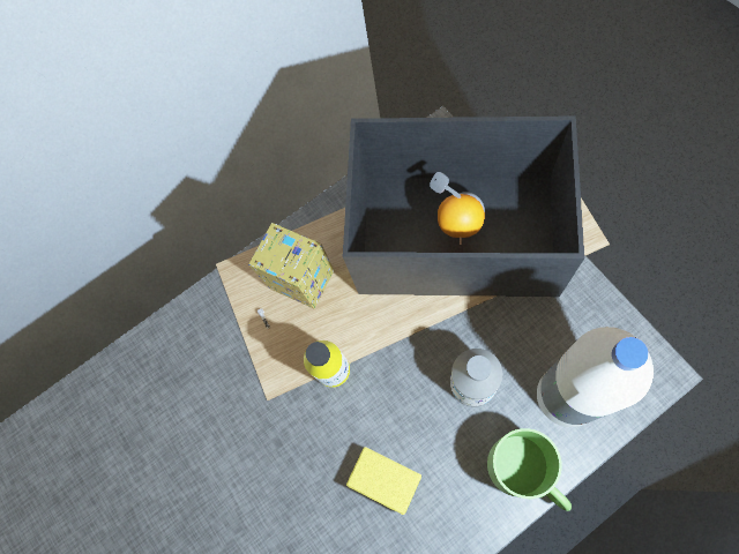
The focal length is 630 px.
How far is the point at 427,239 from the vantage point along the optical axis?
3.195ft

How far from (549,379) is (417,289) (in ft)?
0.760

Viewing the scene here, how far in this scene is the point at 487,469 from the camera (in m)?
0.865

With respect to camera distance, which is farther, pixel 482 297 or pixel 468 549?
pixel 482 297

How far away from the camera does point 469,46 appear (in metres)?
2.017

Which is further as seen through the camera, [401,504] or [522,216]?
[522,216]

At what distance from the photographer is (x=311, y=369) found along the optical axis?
2.735 ft

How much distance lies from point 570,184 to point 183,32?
58.6 centimetres

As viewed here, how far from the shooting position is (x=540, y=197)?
976 mm

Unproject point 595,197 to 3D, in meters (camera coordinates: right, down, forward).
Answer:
(0.656, -0.230, 1.814)

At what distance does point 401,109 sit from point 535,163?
43.28 inches

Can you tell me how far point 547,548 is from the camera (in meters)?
1.543

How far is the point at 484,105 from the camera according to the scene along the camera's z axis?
1945 millimetres

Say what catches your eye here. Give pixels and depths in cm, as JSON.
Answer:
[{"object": "bottle", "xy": [326, 364], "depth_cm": 82.1}, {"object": "box", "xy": [292, 266], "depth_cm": 86.1}, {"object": "mug", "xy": [527, 466], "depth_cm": 85.8}]

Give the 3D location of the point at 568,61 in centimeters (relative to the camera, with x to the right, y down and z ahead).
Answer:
(62.5, -67.6, 196.3)

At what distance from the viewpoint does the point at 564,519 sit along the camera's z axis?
1560mm

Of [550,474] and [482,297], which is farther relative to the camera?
[482,297]

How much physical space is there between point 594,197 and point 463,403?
114.2cm
